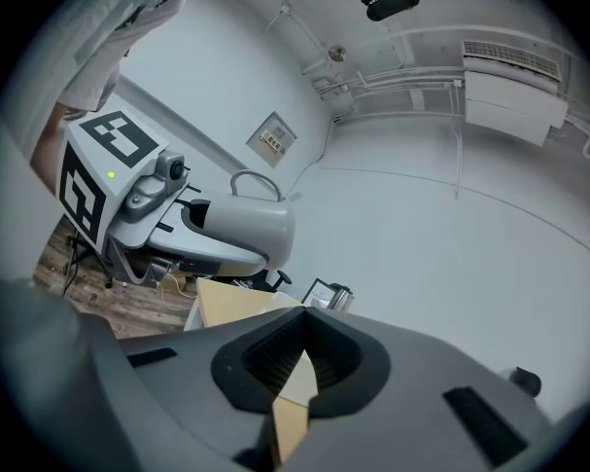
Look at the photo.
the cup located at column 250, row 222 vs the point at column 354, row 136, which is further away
The point at column 354, row 136.
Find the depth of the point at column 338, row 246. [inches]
48.9 inches.
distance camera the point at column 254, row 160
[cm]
145.9 centimetres.
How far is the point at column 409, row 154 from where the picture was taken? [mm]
1064 millimetres.
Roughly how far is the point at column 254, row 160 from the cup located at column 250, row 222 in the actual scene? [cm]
160.6 centimetres.
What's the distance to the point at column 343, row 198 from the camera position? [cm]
140.3 centimetres.
